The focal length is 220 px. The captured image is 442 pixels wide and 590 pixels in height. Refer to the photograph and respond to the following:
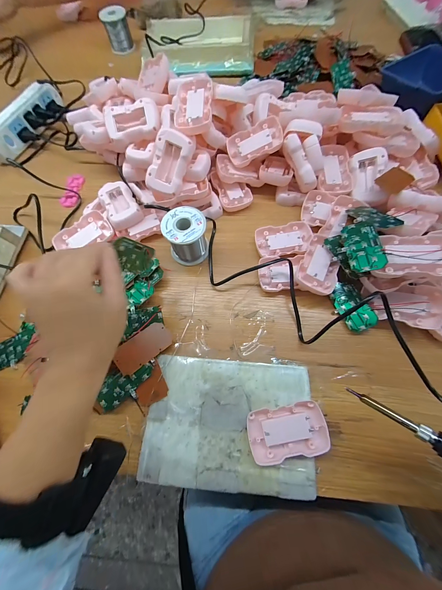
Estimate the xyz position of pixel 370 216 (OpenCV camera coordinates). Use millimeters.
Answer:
(203, -107, 304)

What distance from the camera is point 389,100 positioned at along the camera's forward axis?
0.34 meters

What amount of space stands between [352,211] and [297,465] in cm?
33.8

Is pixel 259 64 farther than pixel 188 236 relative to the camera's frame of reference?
Yes

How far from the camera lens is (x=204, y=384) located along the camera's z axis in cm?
28.9

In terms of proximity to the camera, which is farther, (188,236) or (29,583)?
(188,236)

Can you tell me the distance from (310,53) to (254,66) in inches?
4.73

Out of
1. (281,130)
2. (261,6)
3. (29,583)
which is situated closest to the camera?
(29,583)

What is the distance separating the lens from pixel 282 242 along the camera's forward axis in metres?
0.35

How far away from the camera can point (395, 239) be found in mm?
273

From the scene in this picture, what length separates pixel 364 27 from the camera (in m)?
0.57

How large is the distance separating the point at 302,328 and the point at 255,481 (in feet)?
0.63

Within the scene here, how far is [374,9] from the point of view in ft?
1.88

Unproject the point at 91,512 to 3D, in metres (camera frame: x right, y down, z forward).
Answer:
(-0.121, 0.202, 0.208)

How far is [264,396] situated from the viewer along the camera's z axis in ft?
0.93

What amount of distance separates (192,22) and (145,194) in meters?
0.51

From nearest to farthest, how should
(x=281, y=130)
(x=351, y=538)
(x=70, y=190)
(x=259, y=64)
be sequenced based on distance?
1. (x=351, y=538)
2. (x=281, y=130)
3. (x=70, y=190)
4. (x=259, y=64)

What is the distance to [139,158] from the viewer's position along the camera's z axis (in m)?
0.37

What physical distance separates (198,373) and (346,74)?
654 mm

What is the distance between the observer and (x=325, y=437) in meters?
0.25

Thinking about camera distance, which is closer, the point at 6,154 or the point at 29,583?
the point at 29,583

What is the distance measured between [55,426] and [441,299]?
41.8 centimetres

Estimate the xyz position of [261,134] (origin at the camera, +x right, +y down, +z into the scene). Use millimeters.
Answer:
(65, -259, 363)
